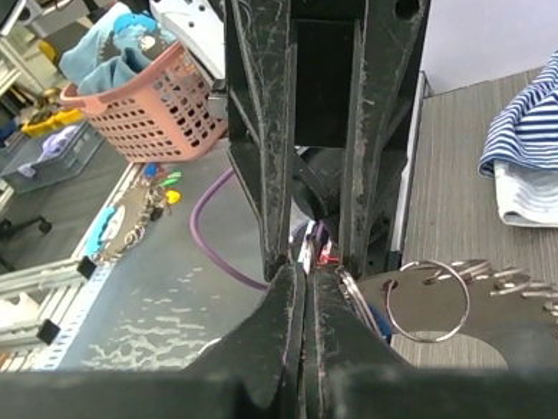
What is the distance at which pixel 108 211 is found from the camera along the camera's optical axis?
1000 mm

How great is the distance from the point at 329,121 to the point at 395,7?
0.06m

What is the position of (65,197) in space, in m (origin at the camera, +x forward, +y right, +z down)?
(3.368, -1.244, -0.072)

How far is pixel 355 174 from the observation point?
0.521 ft

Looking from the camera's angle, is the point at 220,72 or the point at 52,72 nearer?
the point at 220,72

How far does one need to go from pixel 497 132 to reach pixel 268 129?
0.47 metres

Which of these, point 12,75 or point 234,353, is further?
point 12,75

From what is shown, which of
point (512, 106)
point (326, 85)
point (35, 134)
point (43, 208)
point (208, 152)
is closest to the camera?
point (326, 85)

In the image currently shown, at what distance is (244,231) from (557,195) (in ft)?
1.30

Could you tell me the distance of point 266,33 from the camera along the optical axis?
6.55 inches

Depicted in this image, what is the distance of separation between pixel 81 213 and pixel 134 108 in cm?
233.8

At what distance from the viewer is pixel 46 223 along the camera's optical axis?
3.20 meters

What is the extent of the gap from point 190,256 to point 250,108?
0.61m

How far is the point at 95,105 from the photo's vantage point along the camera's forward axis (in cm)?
94.9

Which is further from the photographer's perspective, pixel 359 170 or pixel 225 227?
pixel 225 227

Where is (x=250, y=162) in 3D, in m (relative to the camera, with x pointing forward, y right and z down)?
(0.205, -0.010, -0.017)

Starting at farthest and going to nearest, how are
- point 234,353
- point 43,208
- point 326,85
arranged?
point 43,208 → point 326,85 → point 234,353

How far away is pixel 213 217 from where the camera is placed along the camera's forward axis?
826 mm

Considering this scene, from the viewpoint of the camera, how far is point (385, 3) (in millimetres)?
165

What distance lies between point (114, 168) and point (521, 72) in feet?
9.26

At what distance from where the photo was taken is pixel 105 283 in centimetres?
84.4

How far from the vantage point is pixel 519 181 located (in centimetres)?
53.5

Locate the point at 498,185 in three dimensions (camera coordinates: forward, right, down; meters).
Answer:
(0.537, 0.214, -0.023)
